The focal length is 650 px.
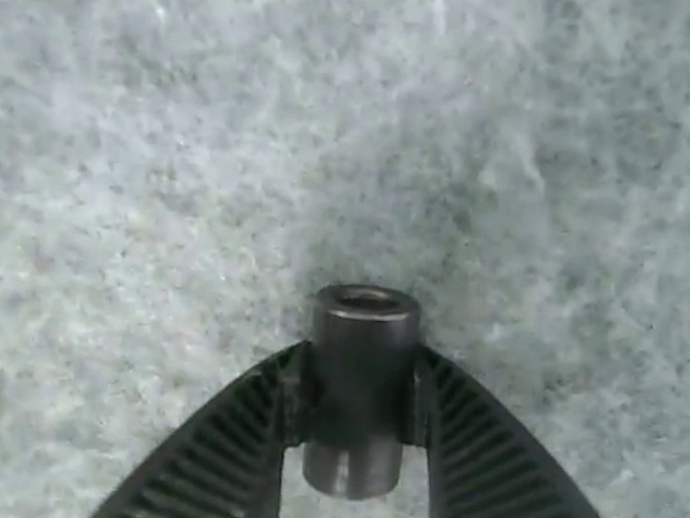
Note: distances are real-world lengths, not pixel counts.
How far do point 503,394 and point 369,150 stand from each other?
2.17 inches

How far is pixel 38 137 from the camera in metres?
0.124

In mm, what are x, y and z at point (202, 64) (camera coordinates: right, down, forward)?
(-25, -35, 119)

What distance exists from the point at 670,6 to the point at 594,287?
52 mm

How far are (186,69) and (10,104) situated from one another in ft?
0.106

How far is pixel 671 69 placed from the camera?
0.368 feet

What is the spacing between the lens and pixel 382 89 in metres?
0.117

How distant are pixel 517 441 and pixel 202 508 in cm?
4.6

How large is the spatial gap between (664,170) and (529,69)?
0.103 ft

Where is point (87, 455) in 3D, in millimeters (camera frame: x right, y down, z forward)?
(-52, 40, 137)

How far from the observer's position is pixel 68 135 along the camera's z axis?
0.123 m

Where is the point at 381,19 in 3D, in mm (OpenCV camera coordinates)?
(6, -42, 115)

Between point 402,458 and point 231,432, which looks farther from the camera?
point 402,458

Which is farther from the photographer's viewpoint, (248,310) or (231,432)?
(248,310)

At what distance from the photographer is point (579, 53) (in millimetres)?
113

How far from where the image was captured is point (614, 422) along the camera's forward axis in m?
0.127

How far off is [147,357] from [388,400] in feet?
0.163

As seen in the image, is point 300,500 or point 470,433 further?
point 300,500

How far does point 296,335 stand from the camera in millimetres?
129

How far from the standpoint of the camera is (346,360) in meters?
0.112

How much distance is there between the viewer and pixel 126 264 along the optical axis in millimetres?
128
